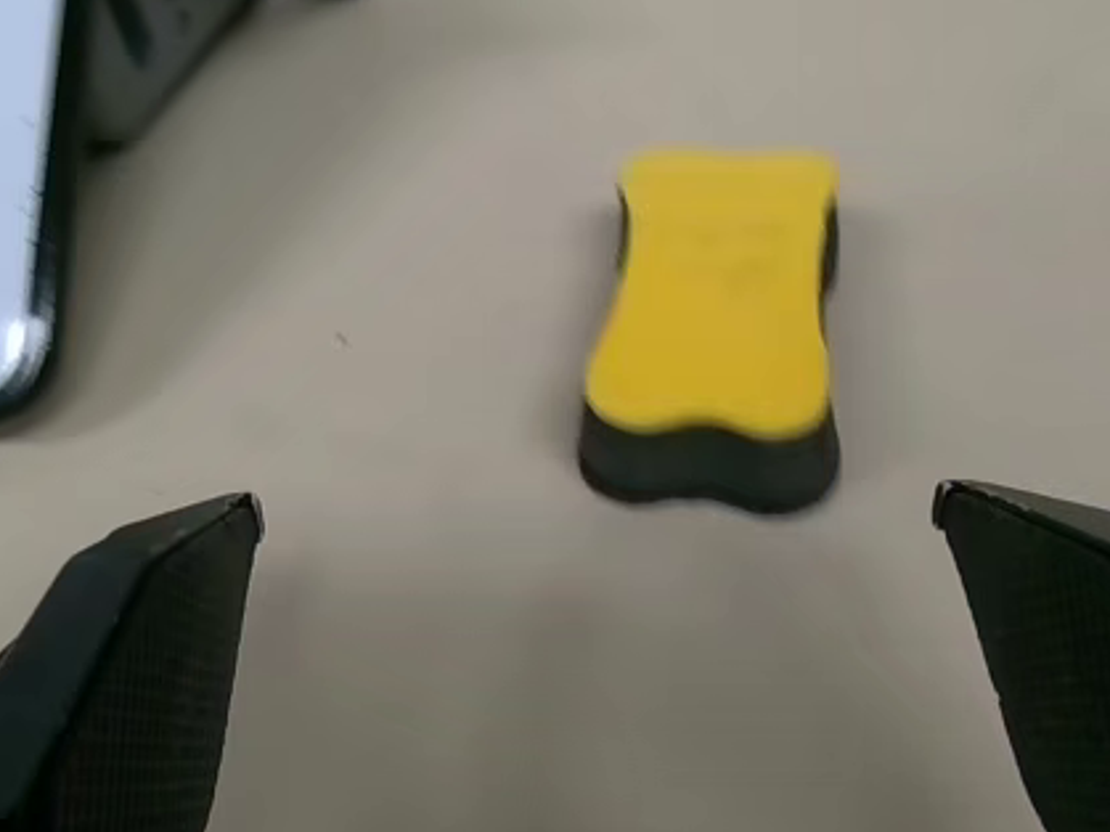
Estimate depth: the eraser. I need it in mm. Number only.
145

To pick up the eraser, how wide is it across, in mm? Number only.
31

